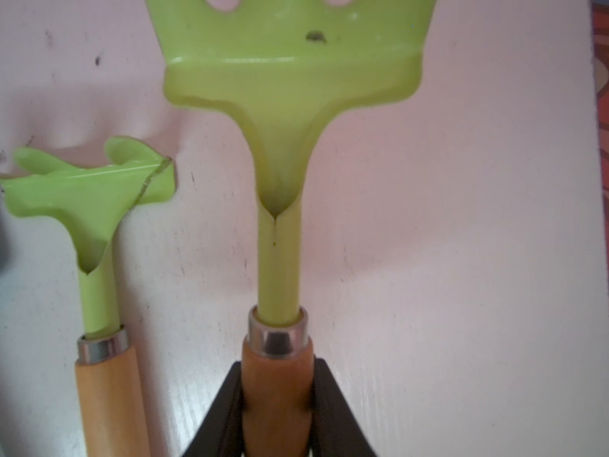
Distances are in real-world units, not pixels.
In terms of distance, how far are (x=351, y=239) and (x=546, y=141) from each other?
0.136 m

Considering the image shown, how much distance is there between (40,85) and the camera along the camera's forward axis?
104mm

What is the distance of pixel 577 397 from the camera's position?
17.9 centimetres

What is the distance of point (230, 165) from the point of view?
0.404 ft

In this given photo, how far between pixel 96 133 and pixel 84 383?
10.0cm

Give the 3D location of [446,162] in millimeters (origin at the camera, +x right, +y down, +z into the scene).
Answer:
(80, -35, 153)

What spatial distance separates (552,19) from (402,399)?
0.742ft

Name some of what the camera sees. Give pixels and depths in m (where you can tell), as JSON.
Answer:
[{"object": "green hand rake", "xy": [292, 79]}, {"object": "smaller green rake", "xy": [86, 198], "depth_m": 0.104}]

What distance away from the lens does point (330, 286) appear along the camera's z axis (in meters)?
0.139

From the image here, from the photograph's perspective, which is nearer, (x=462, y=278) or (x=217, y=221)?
(x=217, y=221)

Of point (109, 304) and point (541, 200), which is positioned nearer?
point (109, 304)

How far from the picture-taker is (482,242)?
16.0 centimetres

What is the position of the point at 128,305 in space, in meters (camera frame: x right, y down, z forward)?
(-0.085, 0.034, 0.116)

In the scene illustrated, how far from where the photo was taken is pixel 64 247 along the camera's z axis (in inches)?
4.28

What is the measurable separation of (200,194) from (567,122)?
22.1cm

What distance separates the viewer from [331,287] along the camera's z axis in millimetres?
139

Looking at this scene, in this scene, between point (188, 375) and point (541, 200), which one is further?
point (541, 200)

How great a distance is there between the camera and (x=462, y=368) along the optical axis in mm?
160
